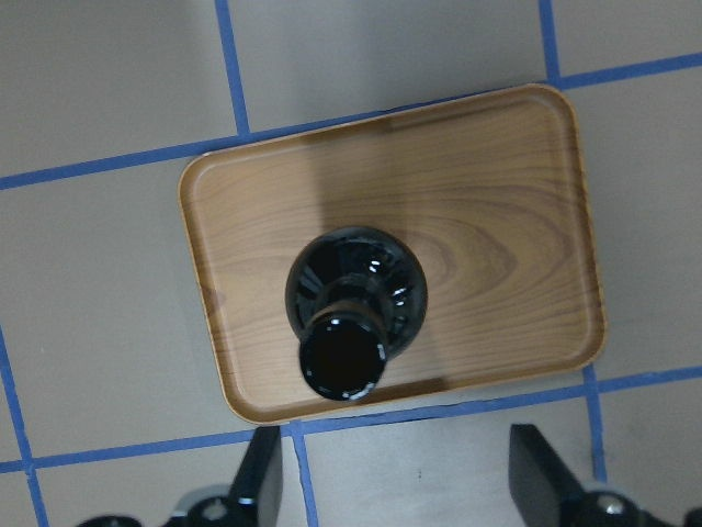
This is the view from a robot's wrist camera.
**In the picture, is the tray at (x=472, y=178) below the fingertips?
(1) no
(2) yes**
1

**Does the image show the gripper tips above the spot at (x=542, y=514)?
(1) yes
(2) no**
1

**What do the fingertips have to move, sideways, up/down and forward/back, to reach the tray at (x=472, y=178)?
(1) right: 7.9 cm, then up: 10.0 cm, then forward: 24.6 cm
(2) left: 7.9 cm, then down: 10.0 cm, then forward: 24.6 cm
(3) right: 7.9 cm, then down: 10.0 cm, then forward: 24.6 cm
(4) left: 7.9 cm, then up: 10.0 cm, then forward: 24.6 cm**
1

